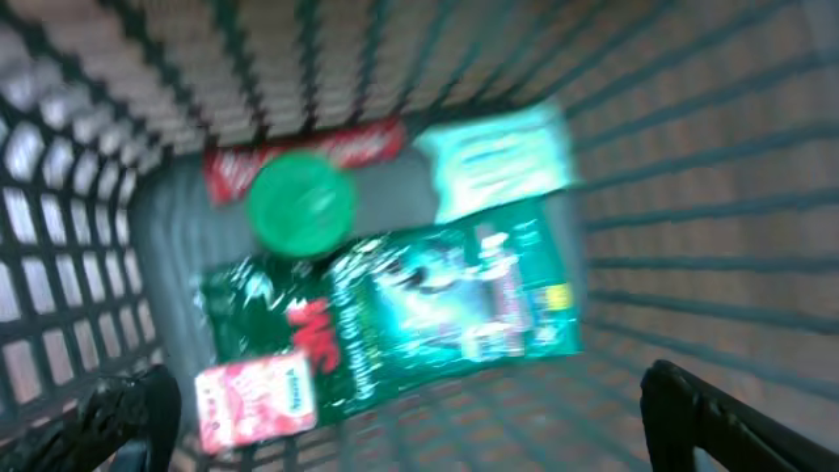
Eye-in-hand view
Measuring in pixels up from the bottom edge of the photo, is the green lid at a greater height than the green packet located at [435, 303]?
Yes
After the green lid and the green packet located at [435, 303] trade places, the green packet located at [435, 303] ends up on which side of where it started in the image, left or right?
Left
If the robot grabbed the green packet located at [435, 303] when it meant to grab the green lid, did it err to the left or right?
Right
